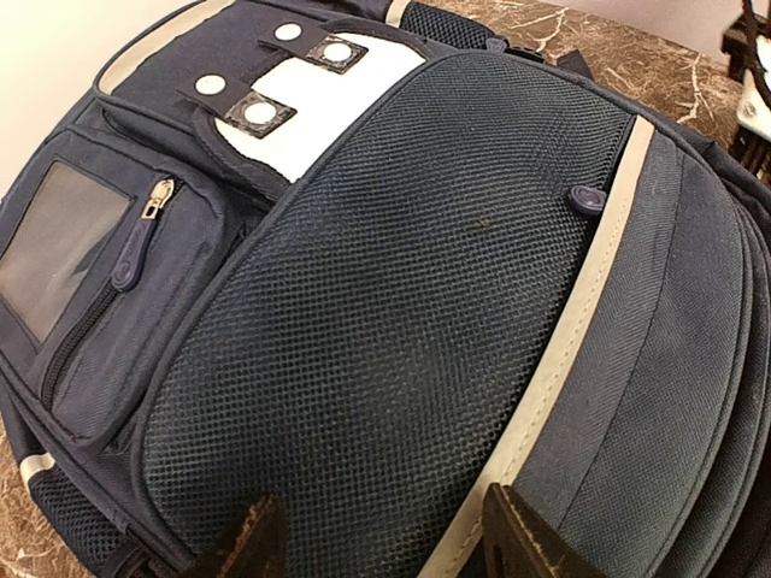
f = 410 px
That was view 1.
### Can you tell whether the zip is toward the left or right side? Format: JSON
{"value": "left"}

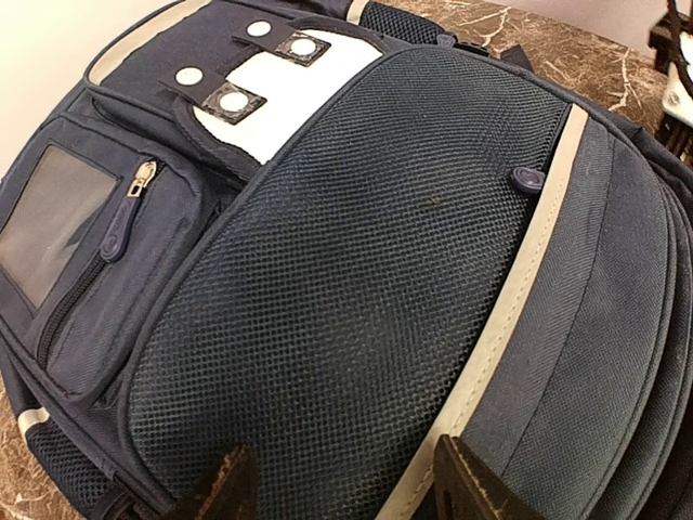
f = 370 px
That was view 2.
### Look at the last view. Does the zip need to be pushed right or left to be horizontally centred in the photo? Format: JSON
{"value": "right"}

